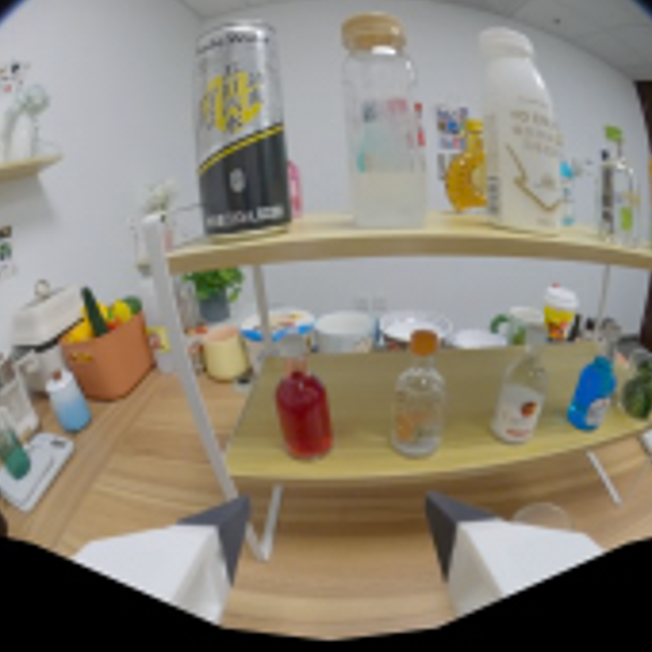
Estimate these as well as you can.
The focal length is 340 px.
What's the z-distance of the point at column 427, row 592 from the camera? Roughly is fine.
0.25 meters
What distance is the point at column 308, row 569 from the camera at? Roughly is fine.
0.29 meters
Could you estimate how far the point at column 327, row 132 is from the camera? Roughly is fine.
1.71 meters
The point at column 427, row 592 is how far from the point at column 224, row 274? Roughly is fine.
1.33 meters
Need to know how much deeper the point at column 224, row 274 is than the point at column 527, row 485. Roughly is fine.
1.01 meters
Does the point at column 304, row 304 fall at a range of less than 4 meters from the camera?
yes
